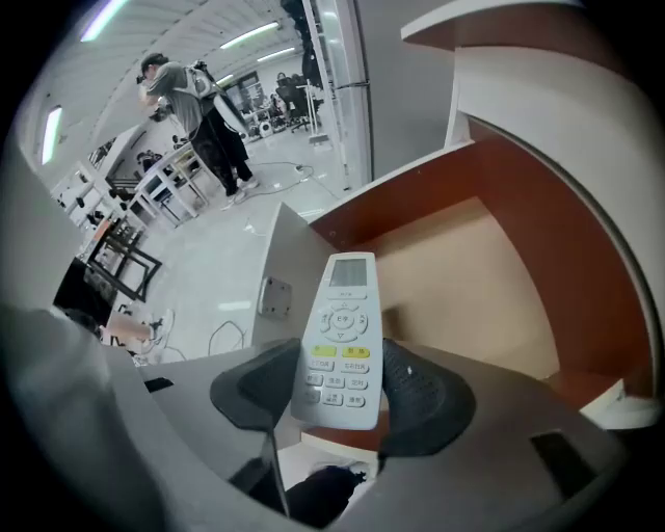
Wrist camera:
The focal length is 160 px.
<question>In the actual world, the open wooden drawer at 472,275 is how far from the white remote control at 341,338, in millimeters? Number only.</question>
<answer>185</answer>
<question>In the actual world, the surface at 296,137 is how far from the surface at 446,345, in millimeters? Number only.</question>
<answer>3282</answer>
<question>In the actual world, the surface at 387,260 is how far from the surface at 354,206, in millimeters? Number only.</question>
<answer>101</answer>
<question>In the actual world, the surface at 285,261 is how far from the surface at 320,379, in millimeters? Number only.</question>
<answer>142</answer>
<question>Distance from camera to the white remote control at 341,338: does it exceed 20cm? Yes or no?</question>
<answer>no</answer>
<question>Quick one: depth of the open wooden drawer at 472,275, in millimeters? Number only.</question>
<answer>165</answer>
